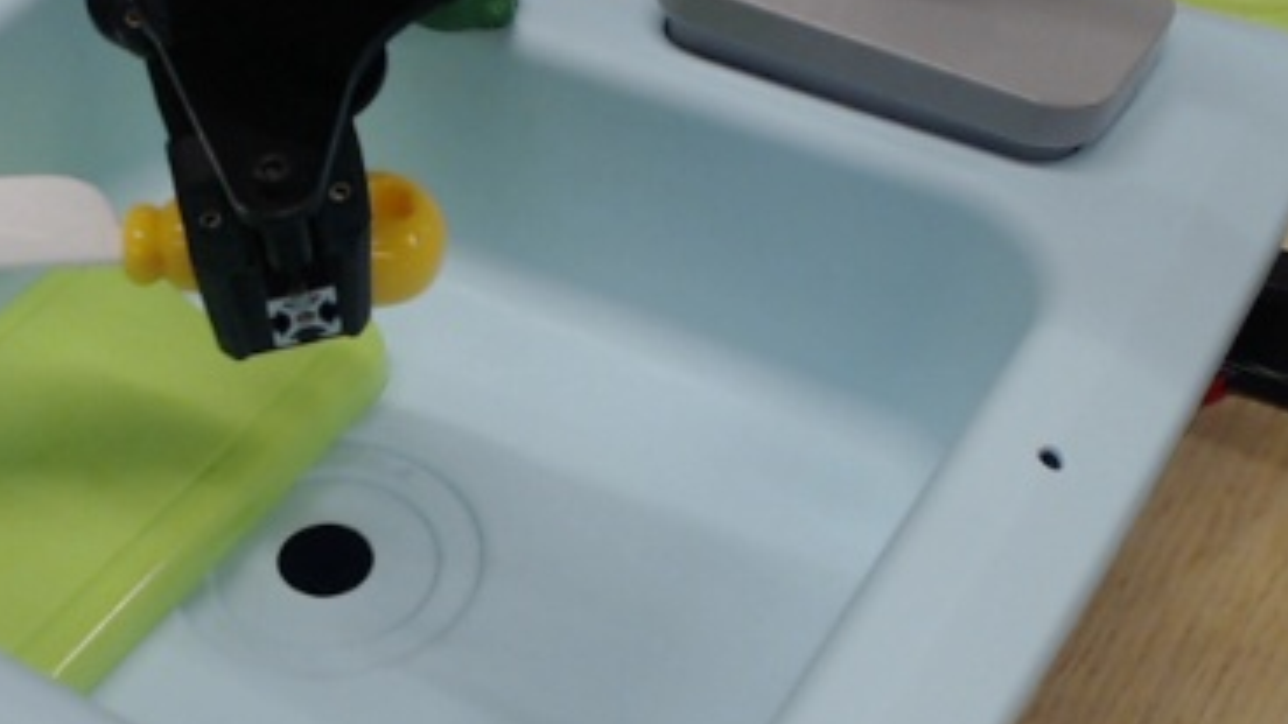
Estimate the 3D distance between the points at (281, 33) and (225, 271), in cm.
3.8
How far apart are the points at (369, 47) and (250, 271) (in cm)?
4.1
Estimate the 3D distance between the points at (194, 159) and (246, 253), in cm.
1.7
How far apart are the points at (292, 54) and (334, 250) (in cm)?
3.4
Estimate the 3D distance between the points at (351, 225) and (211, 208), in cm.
2.3
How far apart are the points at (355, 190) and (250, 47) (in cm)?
2.7
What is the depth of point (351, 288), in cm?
34.2
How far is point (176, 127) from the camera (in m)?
0.364
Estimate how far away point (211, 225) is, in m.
0.318
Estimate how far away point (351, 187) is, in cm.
31.8
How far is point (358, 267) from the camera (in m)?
0.333
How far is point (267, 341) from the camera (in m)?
0.355
